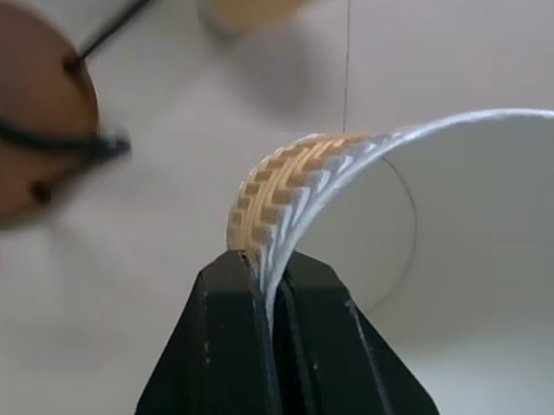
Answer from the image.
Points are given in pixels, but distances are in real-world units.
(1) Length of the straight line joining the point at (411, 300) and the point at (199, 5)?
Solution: 26.7 centimeters
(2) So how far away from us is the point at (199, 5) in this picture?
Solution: 36.4 centimeters
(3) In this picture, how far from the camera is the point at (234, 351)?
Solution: 6.6 centimeters
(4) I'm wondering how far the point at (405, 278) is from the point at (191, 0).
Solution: 26.3 centimeters
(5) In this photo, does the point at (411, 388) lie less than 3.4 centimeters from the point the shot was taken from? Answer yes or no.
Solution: no
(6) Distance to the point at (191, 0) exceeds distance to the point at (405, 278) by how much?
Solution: 20.5 centimeters
